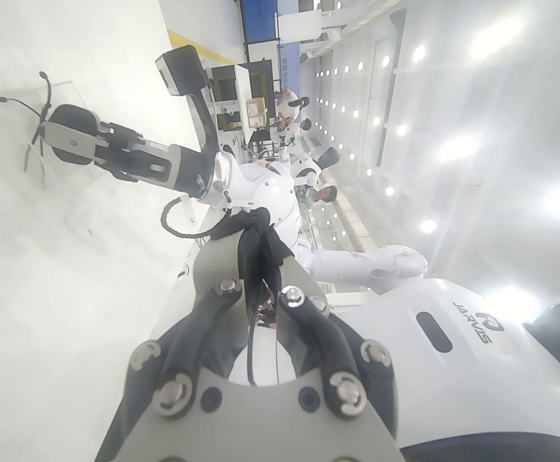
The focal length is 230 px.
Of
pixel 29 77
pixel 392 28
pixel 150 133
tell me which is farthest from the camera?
pixel 392 28

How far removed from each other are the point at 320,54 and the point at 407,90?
2.726m

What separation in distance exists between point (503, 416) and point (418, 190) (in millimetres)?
5135

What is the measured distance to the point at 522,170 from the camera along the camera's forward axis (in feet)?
10.747

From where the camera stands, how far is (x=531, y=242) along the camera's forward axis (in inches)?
128.03

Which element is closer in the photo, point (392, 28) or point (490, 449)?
point (490, 449)

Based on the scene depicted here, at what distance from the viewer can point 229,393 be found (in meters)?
0.058

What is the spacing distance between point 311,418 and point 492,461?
0.441m

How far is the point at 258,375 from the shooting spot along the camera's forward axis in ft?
1.265

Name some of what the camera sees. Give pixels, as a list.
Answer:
- thin black zip tie [251,350]

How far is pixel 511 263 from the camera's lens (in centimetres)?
347.4

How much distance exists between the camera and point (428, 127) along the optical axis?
439.4 cm

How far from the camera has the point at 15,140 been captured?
0.209m

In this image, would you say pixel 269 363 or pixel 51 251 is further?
pixel 269 363

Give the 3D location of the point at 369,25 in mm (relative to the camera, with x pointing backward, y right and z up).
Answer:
(-5404, 1975, 4598)

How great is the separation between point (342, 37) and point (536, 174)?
5.123m

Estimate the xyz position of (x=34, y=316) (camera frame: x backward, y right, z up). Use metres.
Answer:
(-0.207, -0.244, -0.085)

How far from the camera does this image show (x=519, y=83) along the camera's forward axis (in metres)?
3.216
